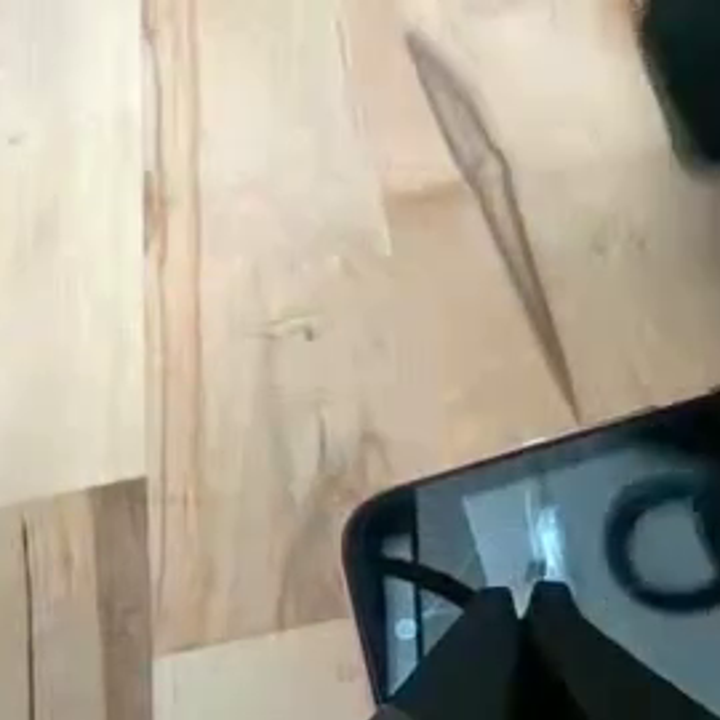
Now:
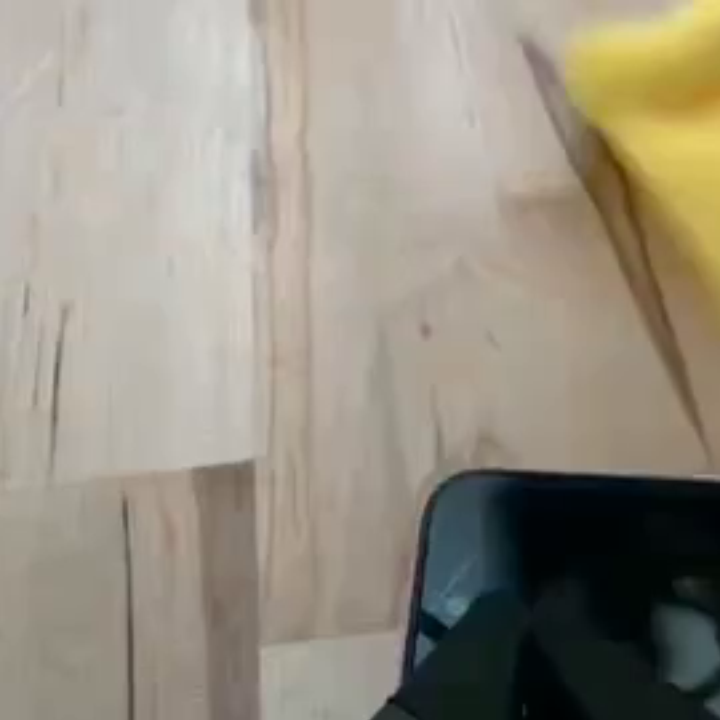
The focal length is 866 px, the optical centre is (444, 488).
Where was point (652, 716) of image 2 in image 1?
on the gripper
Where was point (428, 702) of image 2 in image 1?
on the gripper
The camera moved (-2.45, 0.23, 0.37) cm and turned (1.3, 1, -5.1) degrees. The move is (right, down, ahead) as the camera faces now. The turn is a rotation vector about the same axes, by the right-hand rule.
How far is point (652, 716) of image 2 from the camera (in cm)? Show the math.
In image 1: it moves with the camera, so can't triangulate
Depth ≈ 7.2 cm
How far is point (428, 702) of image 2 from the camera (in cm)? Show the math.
In image 1: it moves with the camera, so can't triangulate
Depth ≈ 7.4 cm
